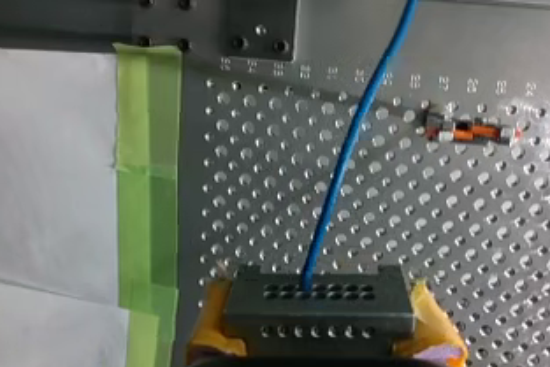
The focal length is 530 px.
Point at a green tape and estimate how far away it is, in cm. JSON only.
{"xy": [150, 65], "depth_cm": 40.2}
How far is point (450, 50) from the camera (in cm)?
37.4
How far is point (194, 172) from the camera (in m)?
0.418
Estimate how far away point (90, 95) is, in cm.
41.5
